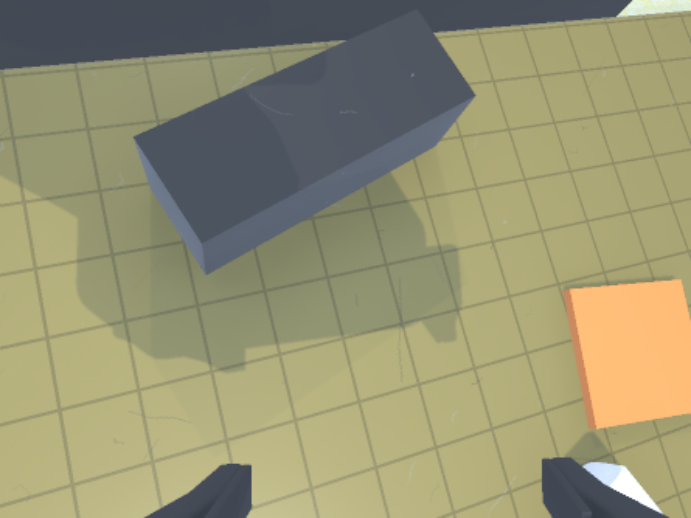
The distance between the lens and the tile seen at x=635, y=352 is 23.6 cm.
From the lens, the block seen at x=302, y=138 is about 18.9 cm away.
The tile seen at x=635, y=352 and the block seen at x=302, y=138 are 16.1 cm apart.
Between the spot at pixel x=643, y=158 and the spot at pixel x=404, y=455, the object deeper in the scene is the spot at pixel x=643, y=158.
